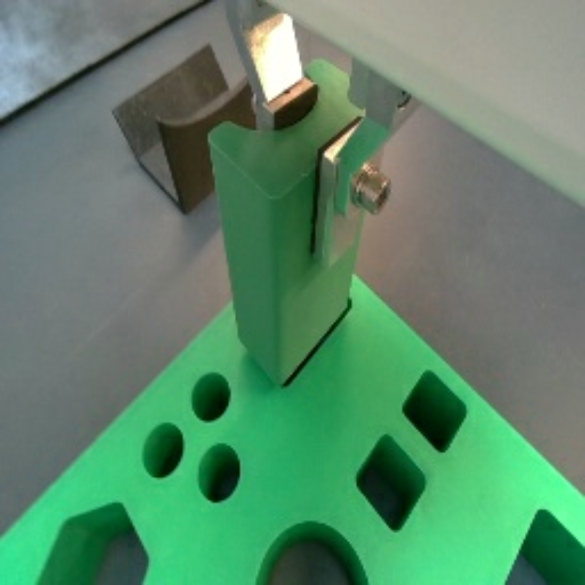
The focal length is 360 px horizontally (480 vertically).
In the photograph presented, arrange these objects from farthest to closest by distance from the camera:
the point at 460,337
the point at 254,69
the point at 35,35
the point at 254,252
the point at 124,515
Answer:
the point at 35,35 → the point at 460,337 → the point at 124,515 → the point at 254,252 → the point at 254,69

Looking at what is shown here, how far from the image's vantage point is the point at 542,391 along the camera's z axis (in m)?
0.243

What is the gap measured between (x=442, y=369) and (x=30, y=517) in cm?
21.9

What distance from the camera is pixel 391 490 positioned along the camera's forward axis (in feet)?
0.701

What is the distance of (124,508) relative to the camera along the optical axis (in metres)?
0.182

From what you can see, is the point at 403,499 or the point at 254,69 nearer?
the point at 254,69

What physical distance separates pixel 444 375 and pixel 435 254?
120 millimetres

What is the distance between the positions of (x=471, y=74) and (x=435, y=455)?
0.509ft

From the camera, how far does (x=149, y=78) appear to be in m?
0.420

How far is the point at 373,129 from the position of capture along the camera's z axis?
102mm

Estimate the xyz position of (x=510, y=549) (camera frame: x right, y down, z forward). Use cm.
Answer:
(10.2, 8.6, 16.0)

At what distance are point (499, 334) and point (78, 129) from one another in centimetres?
43.0

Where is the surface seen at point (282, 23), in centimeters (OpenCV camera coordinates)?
(-0.1, -6.7, 11.8)

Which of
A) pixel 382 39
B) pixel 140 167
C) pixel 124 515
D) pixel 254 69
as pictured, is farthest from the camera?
pixel 140 167

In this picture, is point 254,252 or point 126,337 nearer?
point 254,252

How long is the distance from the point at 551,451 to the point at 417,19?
246 mm

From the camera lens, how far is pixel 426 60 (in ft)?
0.212

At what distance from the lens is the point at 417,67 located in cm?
6.7

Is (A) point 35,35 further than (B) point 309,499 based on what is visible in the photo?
Yes

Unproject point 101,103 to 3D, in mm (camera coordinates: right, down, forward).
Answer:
(-208, -162, 402)

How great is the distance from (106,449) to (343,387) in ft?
0.421

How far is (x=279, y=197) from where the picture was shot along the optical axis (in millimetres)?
115

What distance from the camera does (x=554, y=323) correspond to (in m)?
0.264
